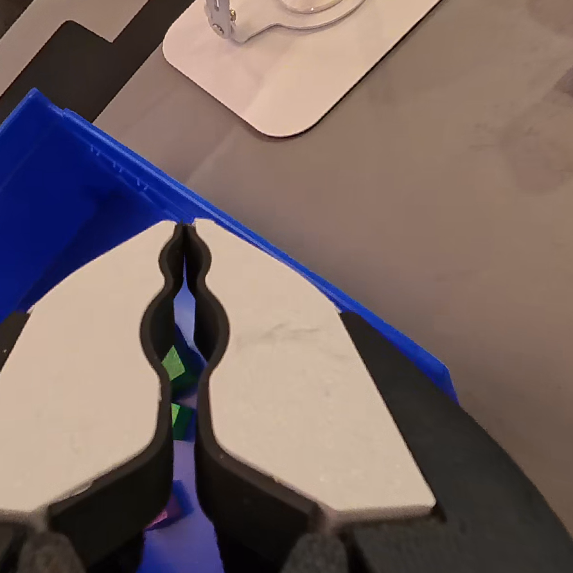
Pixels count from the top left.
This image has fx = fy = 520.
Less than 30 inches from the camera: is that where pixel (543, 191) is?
yes
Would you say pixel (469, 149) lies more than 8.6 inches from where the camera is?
yes
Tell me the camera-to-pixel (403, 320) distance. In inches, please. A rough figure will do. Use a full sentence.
Relative to the camera, pixel (403, 320) sits at a depth of 12 inches.
